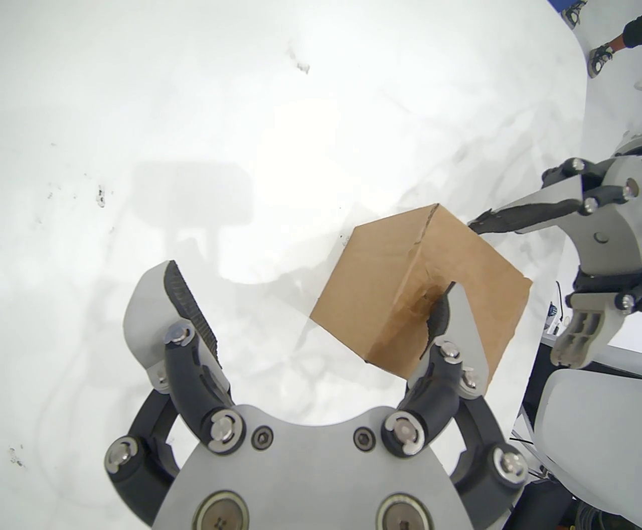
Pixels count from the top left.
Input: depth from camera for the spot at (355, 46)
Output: Close to 7.0 inches.
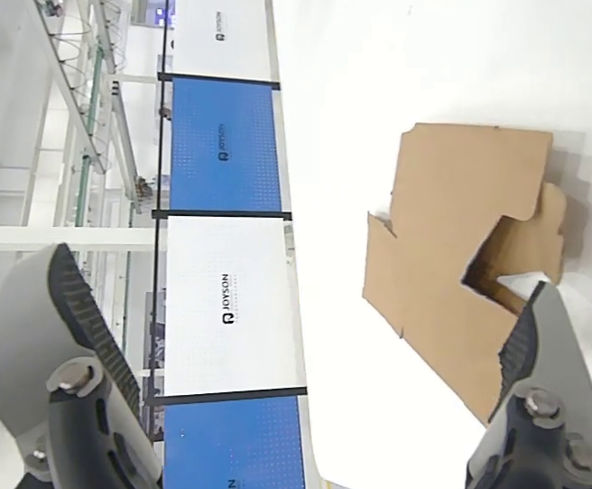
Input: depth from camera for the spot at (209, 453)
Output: Close to 105.9 inches.
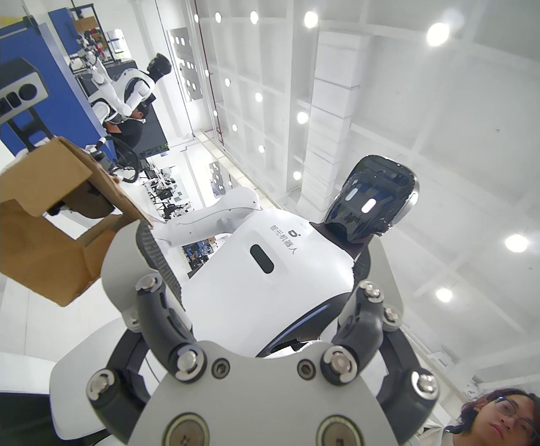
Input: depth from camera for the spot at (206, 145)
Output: Close to 301.1 inches.
